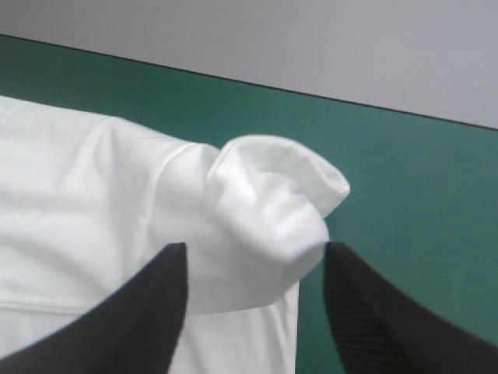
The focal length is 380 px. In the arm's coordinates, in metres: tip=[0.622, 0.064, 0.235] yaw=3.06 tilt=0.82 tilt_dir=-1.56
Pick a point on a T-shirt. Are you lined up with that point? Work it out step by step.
T-shirt: pixel (99, 190)
Spot straight below the gripper: (268, 316)
Error right in the picture ≈ -0.129 m
Error up in the picture ≈ 0.088 m
Picture right, in the arm's axes = (cos(yaw), sin(yaw)) = (cos(3.06), sin(3.06)) = (-0.997, 0.082)
Picture up, in the arm's axes = (-sin(yaw), cos(yaw)) = (-0.082, -0.997)
Move = error right * picture right + error up * picture up = -0.129 * (-0.997, 0.082) + 0.088 * (-0.082, -0.997) = (0.121, -0.098) m
Goal = tip + move = (0.622, 0.064) + (0.121, -0.098) = (0.743, -0.034) m
Length of the move = sqrt(0.121^2 + (-0.098)^2) = 0.156 m
Lined up (within 0.02 m)? 0.156 >= 0.02, so no
